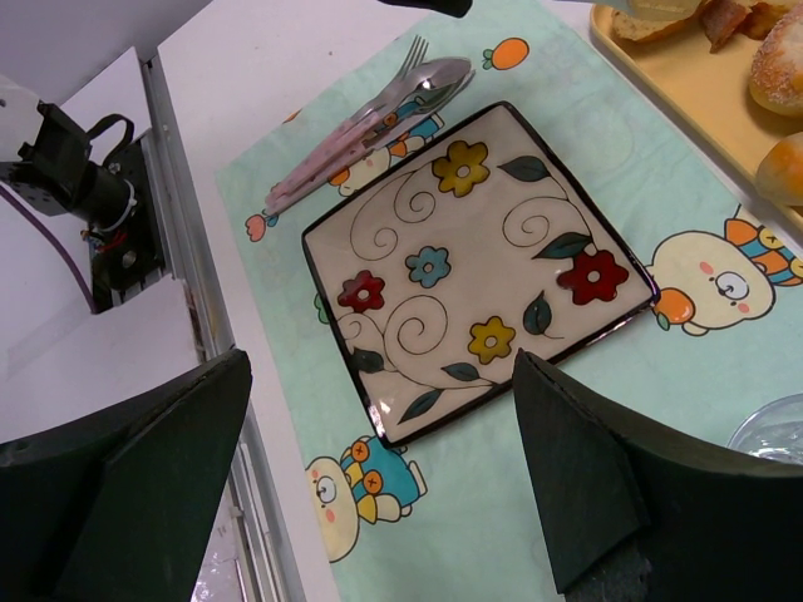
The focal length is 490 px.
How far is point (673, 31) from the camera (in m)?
0.372
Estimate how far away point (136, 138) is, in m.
0.625
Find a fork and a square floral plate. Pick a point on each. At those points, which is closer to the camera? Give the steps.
Fork: pixel (316, 159), depth ~ 46.7 cm
Square floral plate: pixel (472, 256), depth ~ 37.3 cm
Comparison: 37.3 < 46.7
Answer: square floral plate
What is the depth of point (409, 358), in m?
0.365
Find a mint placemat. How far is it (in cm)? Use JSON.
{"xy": [695, 364], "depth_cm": 29.8}
